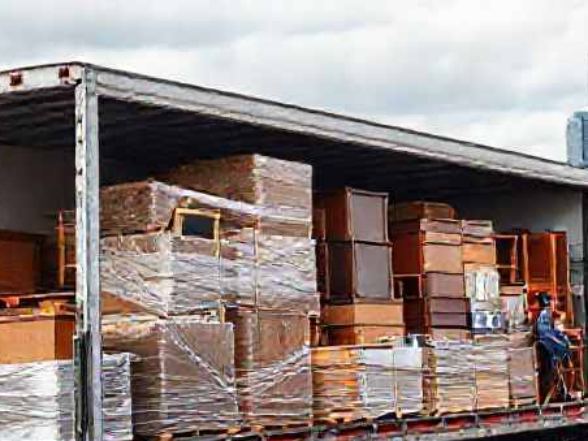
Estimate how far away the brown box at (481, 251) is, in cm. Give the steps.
Endpoints: (462, 251), (495, 251)
True size ≈ 34.4 cm
Size in the image = 495 - 462 = 33 px
Focal length ≈ 1370 px
Depth = focal length · true size / size in the image = 1370 · 34.4 / 33 = 1428.1 cm
